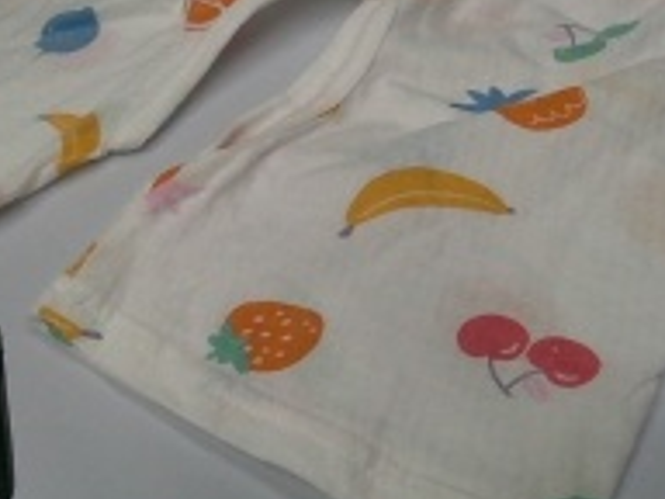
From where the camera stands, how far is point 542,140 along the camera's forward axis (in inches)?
8.69

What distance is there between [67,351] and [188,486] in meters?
0.06

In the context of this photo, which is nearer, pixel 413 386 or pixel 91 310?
pixel 413 386

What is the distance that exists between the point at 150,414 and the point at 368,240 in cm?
7.4

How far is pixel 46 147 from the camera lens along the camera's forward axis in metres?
0.26

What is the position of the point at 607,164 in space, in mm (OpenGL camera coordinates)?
(77, 24, -216)

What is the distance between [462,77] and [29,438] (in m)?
0.17

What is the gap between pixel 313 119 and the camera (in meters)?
0.24

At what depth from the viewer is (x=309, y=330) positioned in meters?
0.19

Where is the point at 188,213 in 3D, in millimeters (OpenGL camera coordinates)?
(-43, 11, -225)

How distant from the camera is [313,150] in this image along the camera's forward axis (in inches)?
9.19

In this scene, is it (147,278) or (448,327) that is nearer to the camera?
(448,327)

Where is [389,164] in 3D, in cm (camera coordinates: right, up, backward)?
(1.6, 2.4, -22.1)

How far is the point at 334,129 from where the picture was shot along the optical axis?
0.24 m

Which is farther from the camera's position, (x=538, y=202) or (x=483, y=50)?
(x=483, y=50)

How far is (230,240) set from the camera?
0.22 meters

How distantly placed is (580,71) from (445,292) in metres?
0.10

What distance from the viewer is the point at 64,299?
0.685 feet

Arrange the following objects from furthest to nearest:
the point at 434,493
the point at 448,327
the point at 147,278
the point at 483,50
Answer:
the point at 483,50 → the point at 147,278 → the point at 448,327 → the point at 434,493

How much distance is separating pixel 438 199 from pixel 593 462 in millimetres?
83

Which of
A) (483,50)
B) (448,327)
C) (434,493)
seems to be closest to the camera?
(434,493)

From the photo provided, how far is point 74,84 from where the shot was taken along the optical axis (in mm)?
285

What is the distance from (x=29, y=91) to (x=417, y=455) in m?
0.21
